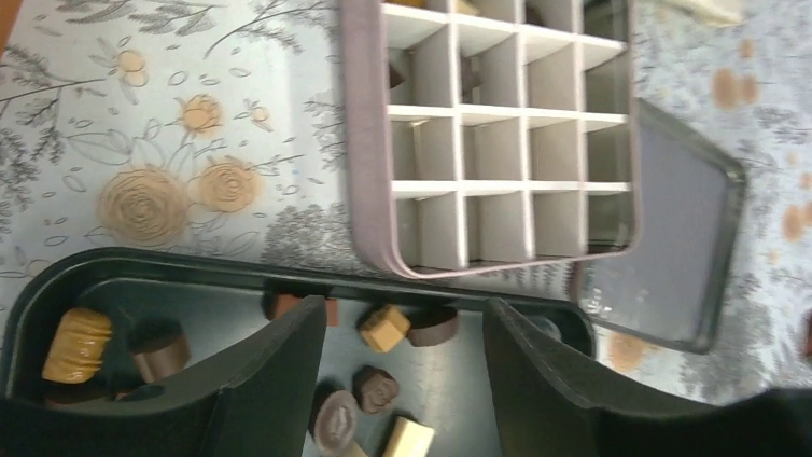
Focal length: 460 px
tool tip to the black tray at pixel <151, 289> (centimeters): 15
